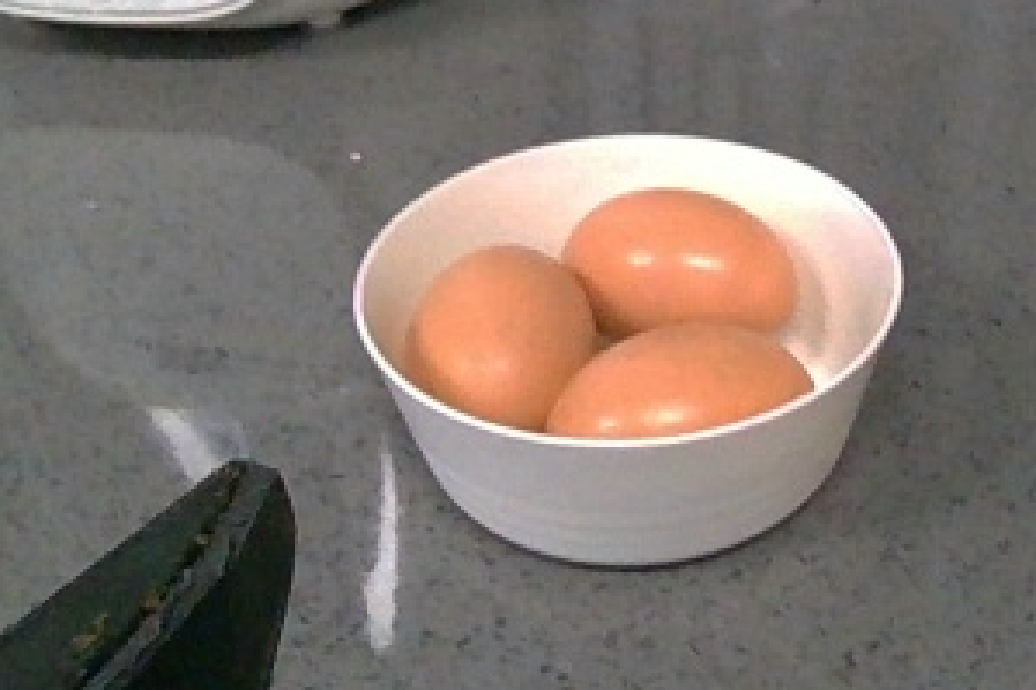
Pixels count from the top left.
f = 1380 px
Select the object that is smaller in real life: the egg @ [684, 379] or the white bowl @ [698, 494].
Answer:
egg
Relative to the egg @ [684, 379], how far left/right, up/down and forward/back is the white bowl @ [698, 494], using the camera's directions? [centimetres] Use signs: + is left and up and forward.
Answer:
[-0.3, -2.2, -0.6]
